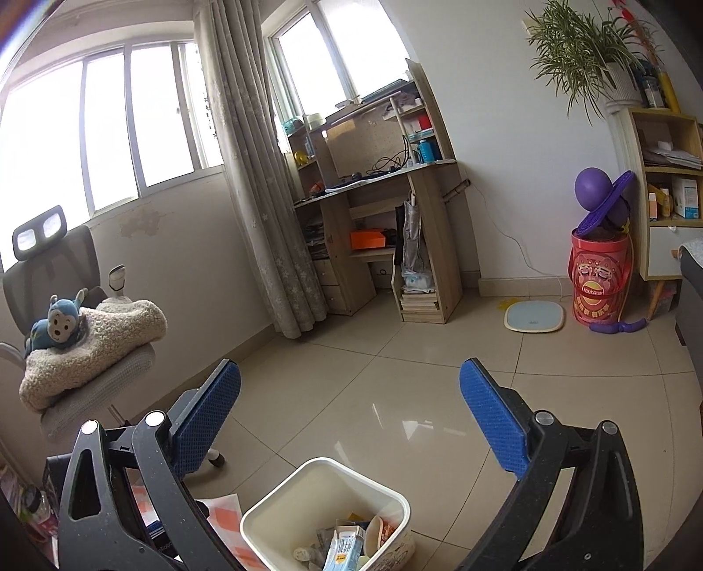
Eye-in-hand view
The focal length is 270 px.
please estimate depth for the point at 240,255 1.507 m
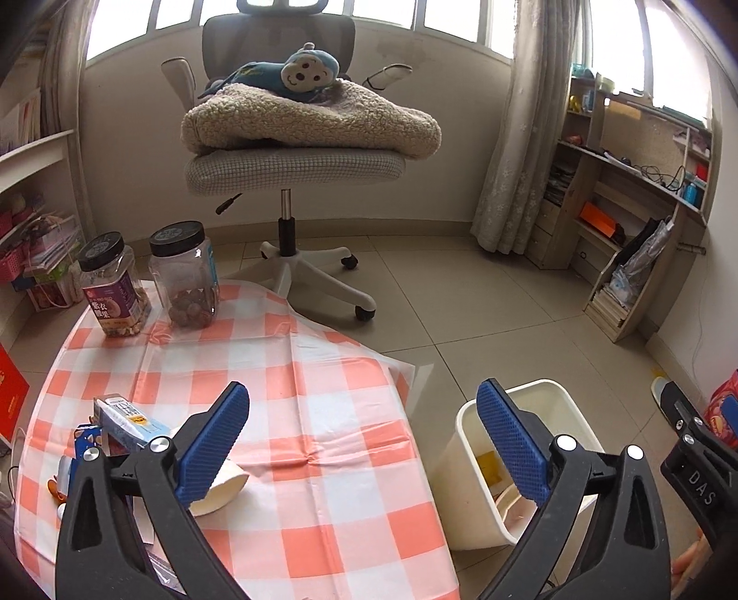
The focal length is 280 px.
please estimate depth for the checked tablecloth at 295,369 0.380 m
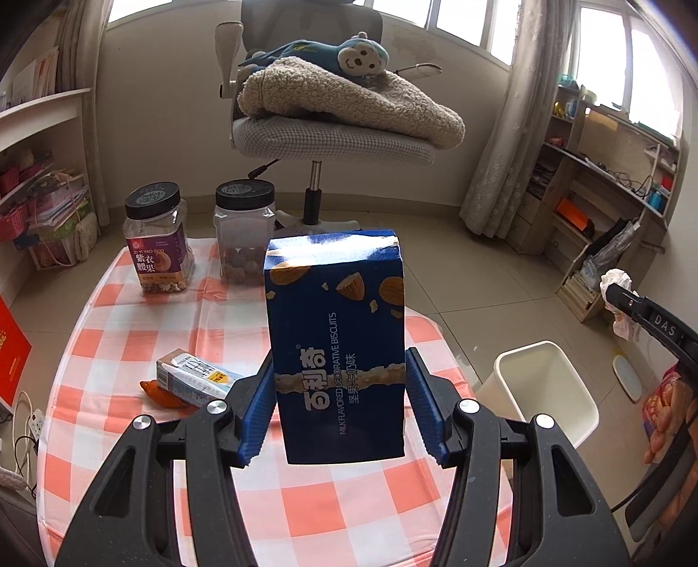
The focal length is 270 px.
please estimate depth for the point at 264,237 0.397 m
